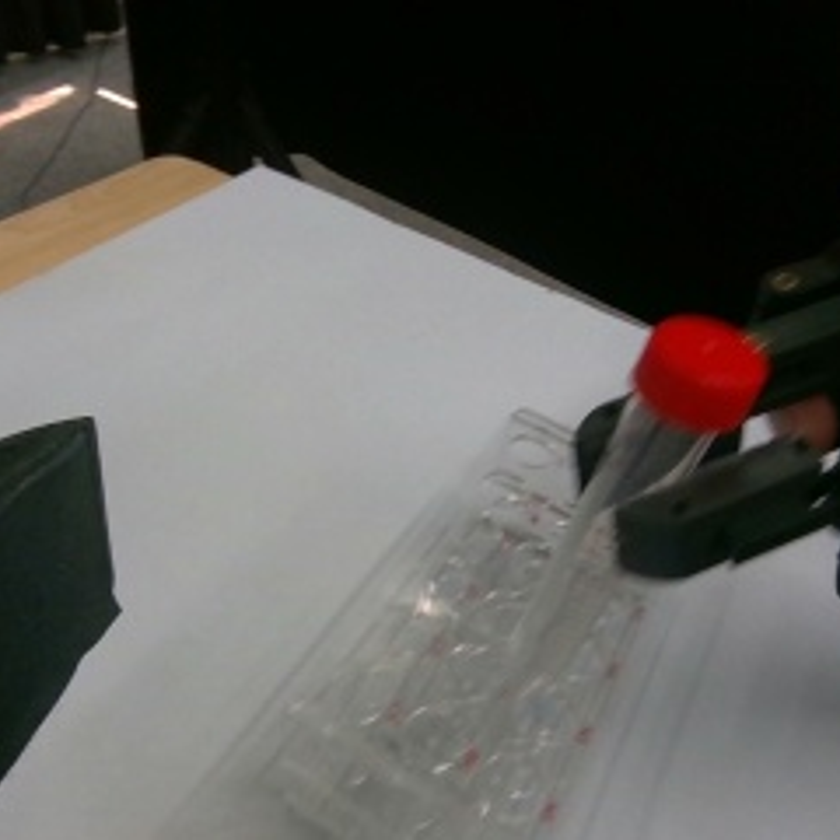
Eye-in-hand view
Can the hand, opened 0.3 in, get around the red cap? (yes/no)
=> no
